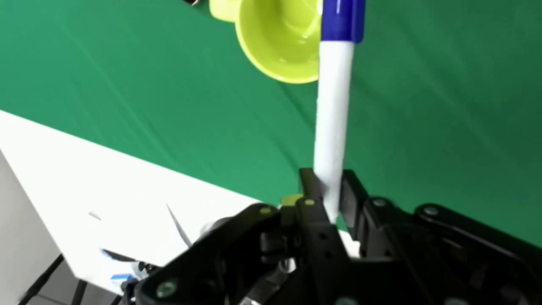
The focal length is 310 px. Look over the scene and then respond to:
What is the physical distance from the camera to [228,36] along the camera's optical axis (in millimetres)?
337

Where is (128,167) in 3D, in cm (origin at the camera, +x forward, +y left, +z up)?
(58.1, 27.0, -2.4)

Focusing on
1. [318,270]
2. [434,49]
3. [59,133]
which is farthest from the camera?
[59,133]

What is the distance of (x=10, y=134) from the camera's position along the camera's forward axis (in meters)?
0.633

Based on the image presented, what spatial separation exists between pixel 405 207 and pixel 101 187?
1.921 feet

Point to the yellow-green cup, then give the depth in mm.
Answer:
(282, 50), 288 mm

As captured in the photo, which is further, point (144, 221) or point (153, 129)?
point (144, 221)

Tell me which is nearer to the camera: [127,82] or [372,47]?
[372,47]

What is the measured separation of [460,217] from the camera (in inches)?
4.62

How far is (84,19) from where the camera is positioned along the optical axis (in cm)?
37.8

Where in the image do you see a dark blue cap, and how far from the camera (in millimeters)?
[341,21], 130 millimeters

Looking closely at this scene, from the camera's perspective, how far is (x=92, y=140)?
53.0cm

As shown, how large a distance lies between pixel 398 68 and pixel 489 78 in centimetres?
8.1

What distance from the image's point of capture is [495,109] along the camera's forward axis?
12.09 inches

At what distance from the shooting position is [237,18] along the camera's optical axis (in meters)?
0.237

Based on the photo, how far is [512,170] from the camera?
343 mm

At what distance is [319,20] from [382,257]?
9.79 inches

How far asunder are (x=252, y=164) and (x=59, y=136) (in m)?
0.395

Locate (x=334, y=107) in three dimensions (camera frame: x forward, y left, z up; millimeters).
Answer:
(143, -28, 21)
